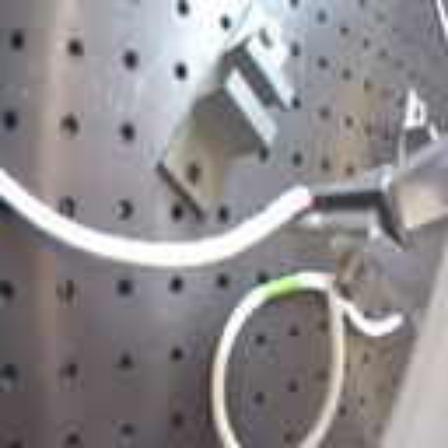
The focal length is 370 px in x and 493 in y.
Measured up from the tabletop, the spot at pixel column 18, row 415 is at 0 inches.
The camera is 6 inches above the tabletop.
